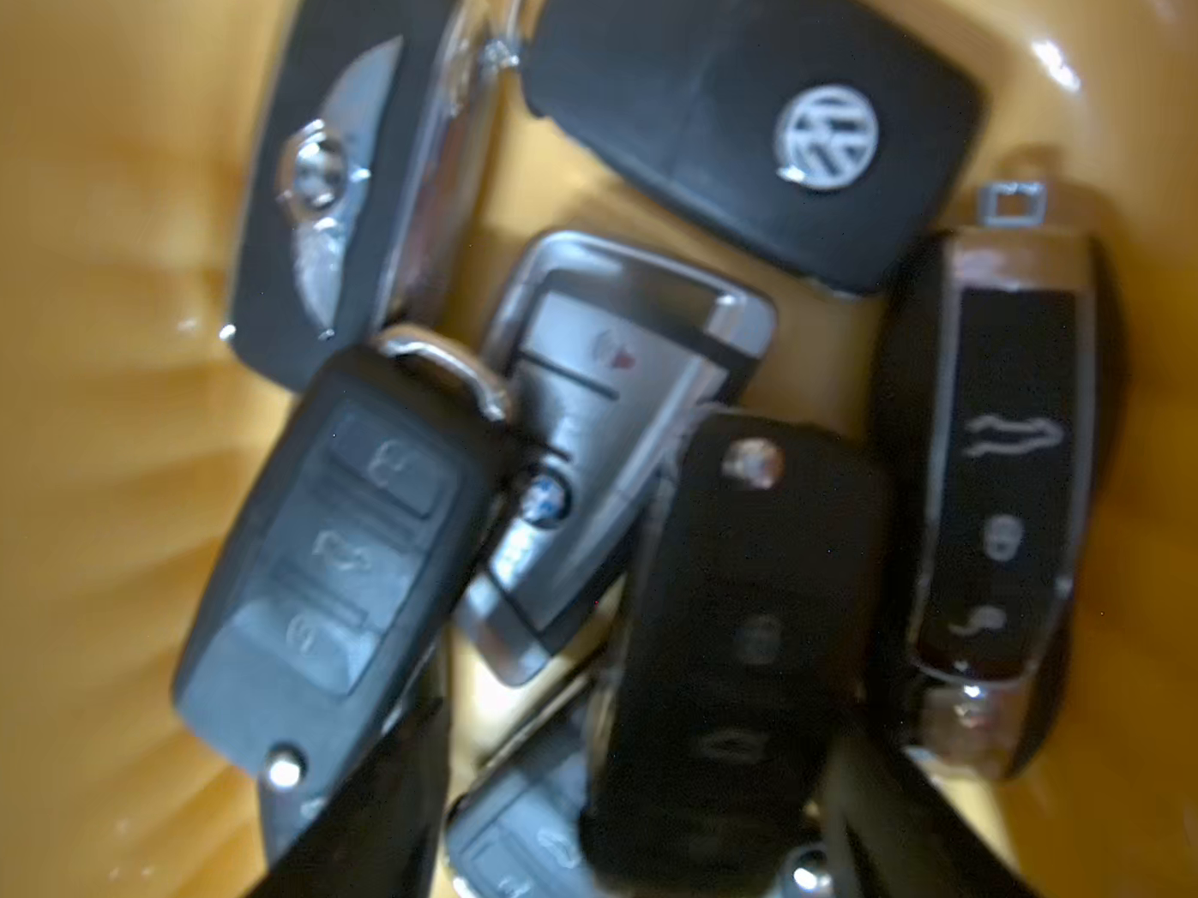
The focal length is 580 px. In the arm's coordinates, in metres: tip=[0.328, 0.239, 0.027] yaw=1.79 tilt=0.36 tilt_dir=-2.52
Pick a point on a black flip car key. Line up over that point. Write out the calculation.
Black flip car key: at (747, 599)
Where the gripper would land: (621, 723)
Error right in the image ≈ 0.018 m
Error up in the image ≈ 0.027 m
Image right, in the arm's axes = (cos(yaw), sin(yaw)) = (cos(1.79), sin(1.79)) = (-0.217, 0.976)
Image up, in the arm's axes = (-sin(yaw), cos(yaw)) = (-0.976, -0.217)
Move = error right × image right + error up × image up = 0.018 × (-0.217, 0.976) + 0.027 × (-0.976, -0.217) = (-0.030, 0.012) m
Goal = tip + move = (0.328, 0.239) + (-0.030, 0.012) = (0.298, 0.251) m
Distance to move = √((-0.030)² + 0.012²) = 0.032 m
Lined up before moving (within 0.02 m)? 0.032 ≥ 0.02, so no
